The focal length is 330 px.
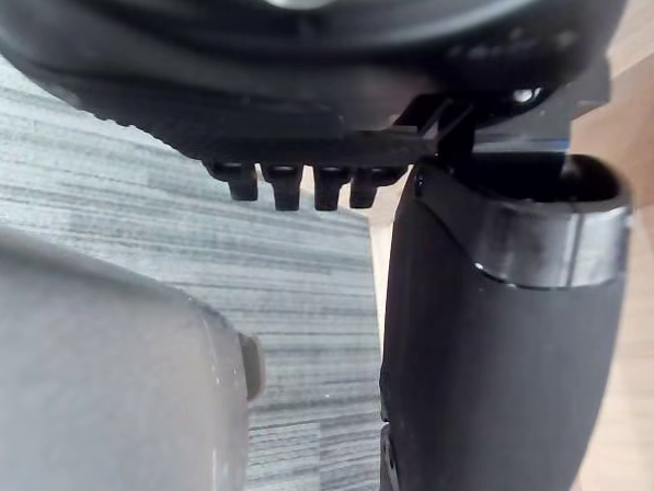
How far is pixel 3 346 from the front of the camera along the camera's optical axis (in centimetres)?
6.3

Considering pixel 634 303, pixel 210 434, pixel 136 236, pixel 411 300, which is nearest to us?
pixel 411 300

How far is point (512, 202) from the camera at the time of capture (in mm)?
44

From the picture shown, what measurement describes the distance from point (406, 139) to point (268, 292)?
446mm

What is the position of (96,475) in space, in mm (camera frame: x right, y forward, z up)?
(-45, 64, -45)

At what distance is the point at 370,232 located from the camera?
63.0 centimetres

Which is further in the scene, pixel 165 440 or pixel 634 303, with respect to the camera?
pixel 634 303

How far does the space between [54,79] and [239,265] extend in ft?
1.49

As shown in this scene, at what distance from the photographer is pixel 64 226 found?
0.41 metres

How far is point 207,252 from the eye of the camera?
47.9 cm

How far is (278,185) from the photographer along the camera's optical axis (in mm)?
147

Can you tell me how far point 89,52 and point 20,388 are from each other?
6.2 cm

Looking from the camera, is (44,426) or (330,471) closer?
(44,426)

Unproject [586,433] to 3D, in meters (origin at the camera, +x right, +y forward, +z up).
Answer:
(0.042, 0.051, -0.030)

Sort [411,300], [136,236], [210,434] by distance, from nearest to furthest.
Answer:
[411,300] → [210,434] → [136,236]

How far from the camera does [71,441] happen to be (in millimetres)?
64

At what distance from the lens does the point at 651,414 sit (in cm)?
48.8

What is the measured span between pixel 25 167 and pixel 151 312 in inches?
19.28

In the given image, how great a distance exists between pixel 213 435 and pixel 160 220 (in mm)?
437

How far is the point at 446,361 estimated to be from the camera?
0.05 m

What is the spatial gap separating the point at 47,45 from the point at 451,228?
6.2 centimetres

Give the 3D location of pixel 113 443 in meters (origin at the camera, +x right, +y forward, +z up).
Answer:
(-0.044, 0.067, -0.041)

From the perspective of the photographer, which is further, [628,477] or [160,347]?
[628,477]
